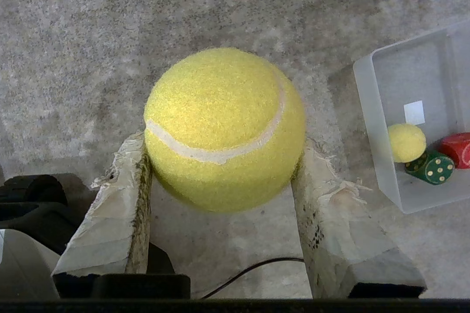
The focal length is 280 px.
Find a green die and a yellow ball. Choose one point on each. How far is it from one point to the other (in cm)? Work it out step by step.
Green die: pixel (432, 168), depth ~ 45.2 cm
Yellow ball: pixel (407, 139), depth ~ 44.0 cm
Offset across the image ~ 6.8 cm
Depth offset = 45.2 - 44.0 = 1.2 cm
Total distance = sqrt(offset across the image**2 + depth offset**2) = sqrt(6.8**2 + 1.2**2) = 6.9 cm
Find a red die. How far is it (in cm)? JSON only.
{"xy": [458, 144], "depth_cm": 45.2}
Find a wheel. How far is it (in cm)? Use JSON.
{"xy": [34, 188], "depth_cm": 47.4}
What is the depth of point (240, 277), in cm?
57.9
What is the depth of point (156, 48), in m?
0.49
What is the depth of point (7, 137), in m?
0.55
